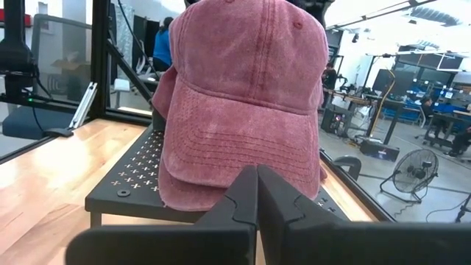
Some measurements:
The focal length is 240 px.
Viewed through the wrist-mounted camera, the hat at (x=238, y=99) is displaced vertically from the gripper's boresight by 0.7 in up.
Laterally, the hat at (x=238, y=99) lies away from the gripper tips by 0.3 in left.
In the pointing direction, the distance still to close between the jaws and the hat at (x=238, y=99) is 3.0 in.
